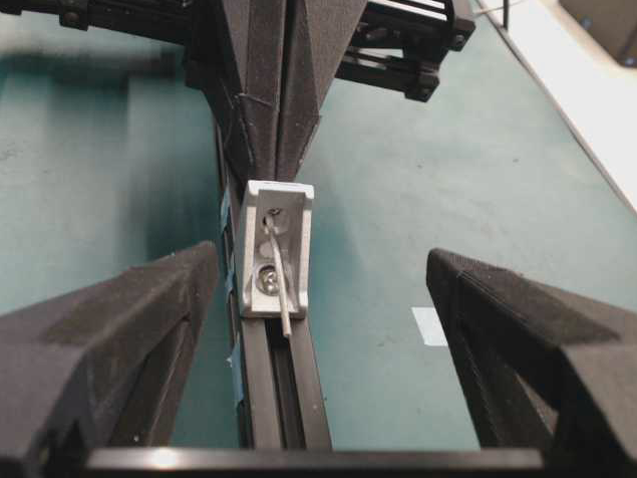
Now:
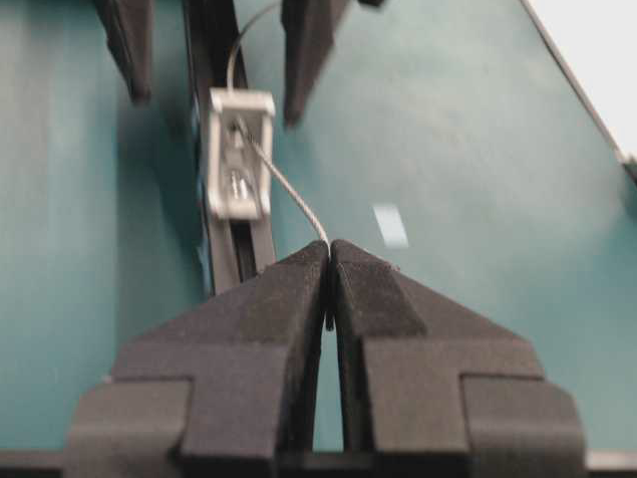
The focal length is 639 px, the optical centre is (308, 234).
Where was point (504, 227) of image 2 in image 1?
hidden
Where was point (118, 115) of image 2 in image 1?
[141, 206]
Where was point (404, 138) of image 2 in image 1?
[438, 229]
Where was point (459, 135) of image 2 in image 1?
[495, 225]
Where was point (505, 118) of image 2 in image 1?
[539, 209]
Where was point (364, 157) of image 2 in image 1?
[398, 249]
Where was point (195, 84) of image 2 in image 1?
[225, 174]
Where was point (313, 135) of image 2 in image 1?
[343, 226]
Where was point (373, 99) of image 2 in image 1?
[403, 189]
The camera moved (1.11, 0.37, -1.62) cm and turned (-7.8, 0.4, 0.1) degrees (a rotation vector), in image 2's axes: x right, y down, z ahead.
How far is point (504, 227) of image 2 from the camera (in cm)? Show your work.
In image 1: hidden, so can't triangulate
Depth ≈ 27.4 cm
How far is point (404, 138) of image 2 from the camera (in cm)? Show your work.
In image 1: (438, 229)
Lens distortion: small
Without the rotation = (438, 229) rotated by (7.8, -0.4, -0.1) degrees = (435, 141)
Parallax in x = 435 - 404 = 31 px
Pixels from centre = 435 - 308 = 127 px
Depth = (focal length · move right - pixels from centre · move ahead) / parallax = (639 · 1.11 - 127 · (-1.62)) / 31 = (709.29 - (-205.74)) / 31 = 915.03 / 31 = 29.5 cm
